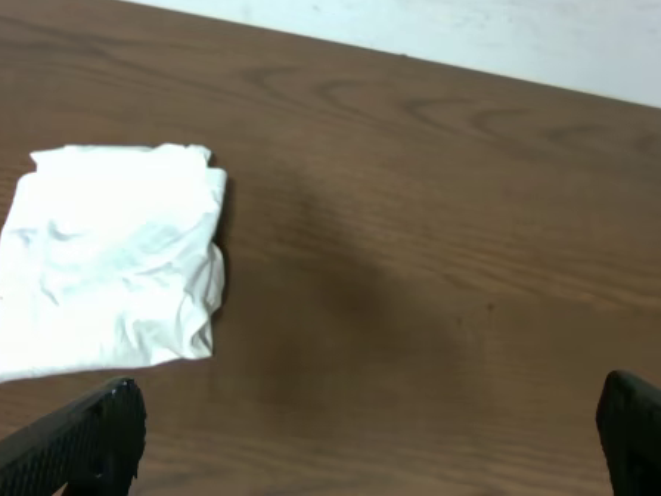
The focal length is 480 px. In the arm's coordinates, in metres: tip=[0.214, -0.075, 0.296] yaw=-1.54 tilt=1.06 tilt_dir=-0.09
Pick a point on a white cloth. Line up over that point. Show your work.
White cloth: at (101, 298)
Spot straight below the gripper: below the picture
Error right in the picture ≈ -0.139 m
Error up in the picture ≈ 0.126 m
Picture right, in the arm's axes = (cos(yaw), sin(yaw)) = (cos(-1.54), sin(-1.54)) = (0.031, -1.000)
Picture up, in the arm's axes = (-sin(yaw), cos(yaw)) = (1.000, 0.031)
Move = error right * picture right + error up * picture up = -0.139 * (0.031, -1.000) + 0.126 * (1.000, 0.031) = (0.122, 0.143) m
New position = tip + move = (0.214, -0.075) + (0.122, 0.143) = (0.336, 0.068) m
Distance to move = sqrt(0.122^2 + 0.143^2) = 0.188 m
Lined up to begin with (within 0.02 m)? 0.188 >= 0.02, so no
